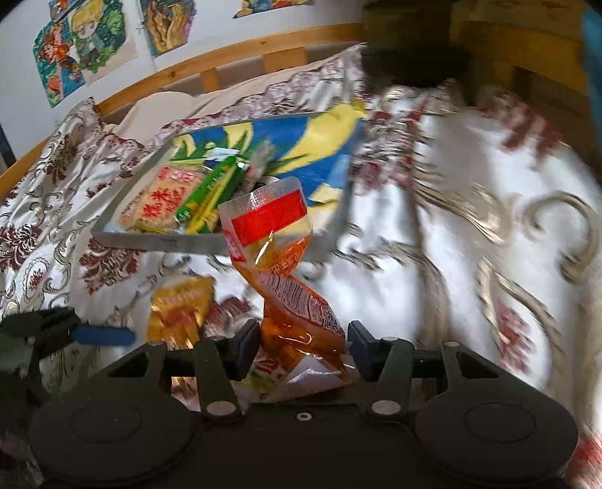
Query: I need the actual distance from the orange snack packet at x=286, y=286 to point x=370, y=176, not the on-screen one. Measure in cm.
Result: 18.2 cm
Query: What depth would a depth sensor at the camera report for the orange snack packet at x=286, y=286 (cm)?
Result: 12.6 cm
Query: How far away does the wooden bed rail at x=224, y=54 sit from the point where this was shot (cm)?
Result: 62.2 cm
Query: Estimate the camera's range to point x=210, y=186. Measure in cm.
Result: 31.4 cm
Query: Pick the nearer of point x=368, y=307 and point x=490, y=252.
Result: point x=490, y=252
